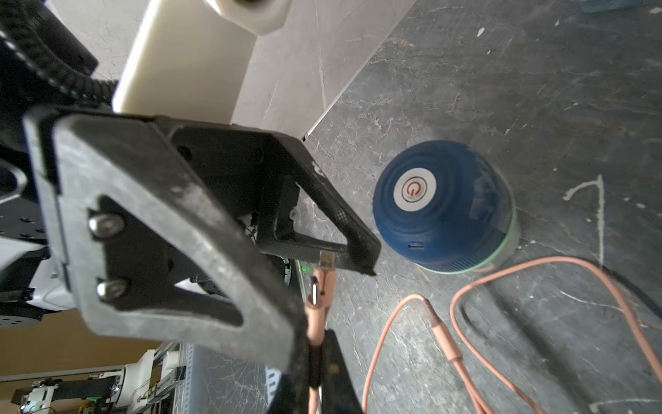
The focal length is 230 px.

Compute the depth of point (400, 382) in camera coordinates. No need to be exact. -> 24 centimeters
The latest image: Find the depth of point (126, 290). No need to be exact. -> 7 centimeters
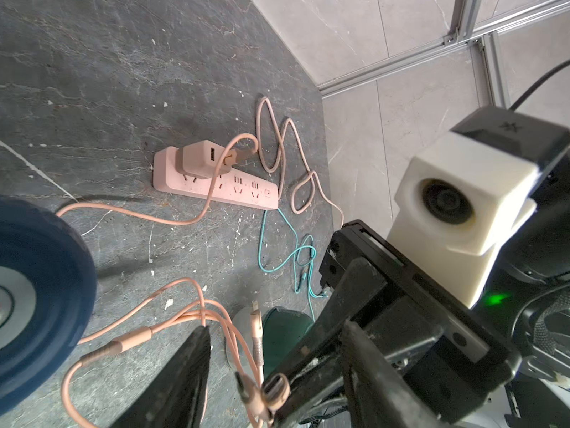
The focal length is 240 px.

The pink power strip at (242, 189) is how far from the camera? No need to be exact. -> 35 centimeters
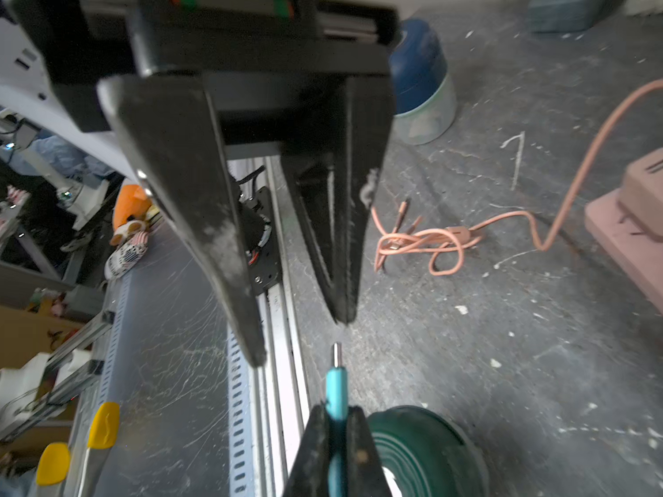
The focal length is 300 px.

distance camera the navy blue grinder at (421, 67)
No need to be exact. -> 31 centimeters
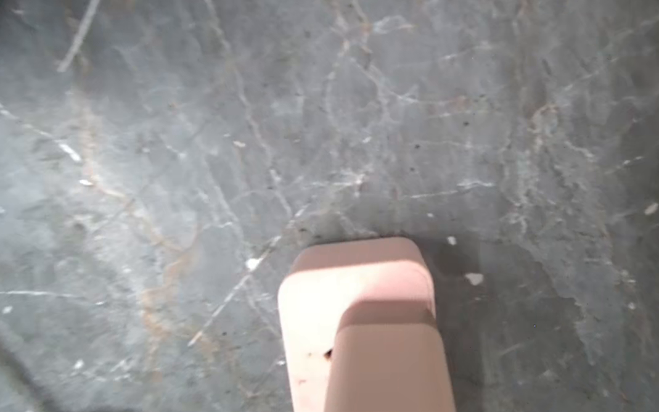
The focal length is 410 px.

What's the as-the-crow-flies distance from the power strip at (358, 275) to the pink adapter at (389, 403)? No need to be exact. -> 4 centimeters
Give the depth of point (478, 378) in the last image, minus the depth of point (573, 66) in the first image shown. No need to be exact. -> -5 centimeters
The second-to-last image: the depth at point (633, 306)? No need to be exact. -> 21 centimeters
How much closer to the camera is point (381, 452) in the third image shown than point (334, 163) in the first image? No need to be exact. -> 23 centimeters
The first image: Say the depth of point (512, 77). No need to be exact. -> 23 centimeters
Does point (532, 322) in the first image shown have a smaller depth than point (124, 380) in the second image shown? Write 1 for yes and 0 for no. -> 1
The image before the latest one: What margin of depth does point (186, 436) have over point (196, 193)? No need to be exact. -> 35 centimeters
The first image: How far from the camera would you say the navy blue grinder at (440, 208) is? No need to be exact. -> 14 centimeters
